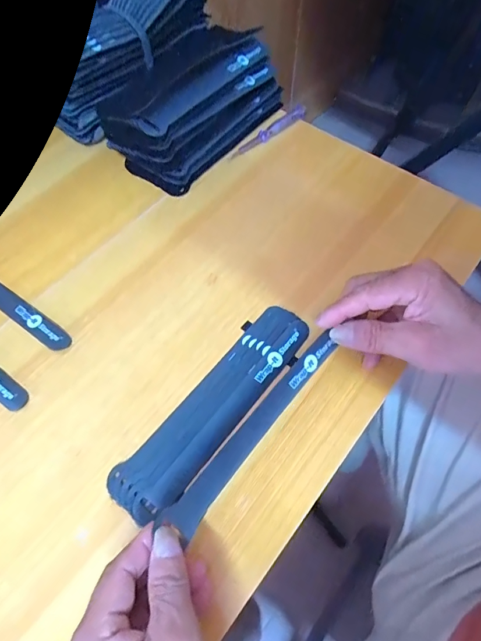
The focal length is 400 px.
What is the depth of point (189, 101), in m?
0.408
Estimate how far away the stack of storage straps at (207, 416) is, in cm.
32.5
